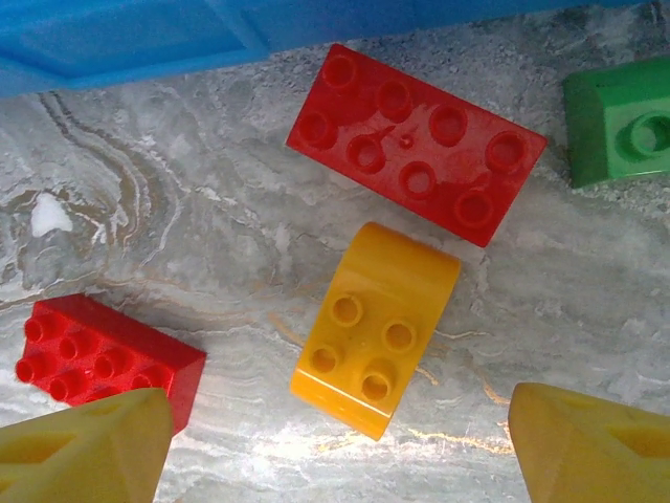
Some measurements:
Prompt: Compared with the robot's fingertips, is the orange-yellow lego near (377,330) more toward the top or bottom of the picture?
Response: top

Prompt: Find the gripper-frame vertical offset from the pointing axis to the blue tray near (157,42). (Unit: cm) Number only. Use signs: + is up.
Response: 7.6

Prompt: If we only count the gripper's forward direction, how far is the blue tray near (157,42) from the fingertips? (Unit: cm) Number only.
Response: 5.3

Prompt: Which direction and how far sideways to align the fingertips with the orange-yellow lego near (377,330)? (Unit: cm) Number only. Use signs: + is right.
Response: 1.1

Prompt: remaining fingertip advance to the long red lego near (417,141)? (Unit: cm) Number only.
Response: 4.2

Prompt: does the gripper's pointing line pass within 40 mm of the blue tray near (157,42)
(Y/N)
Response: N

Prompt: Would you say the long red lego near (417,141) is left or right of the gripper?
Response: right

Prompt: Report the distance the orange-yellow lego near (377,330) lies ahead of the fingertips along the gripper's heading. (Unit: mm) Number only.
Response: 25

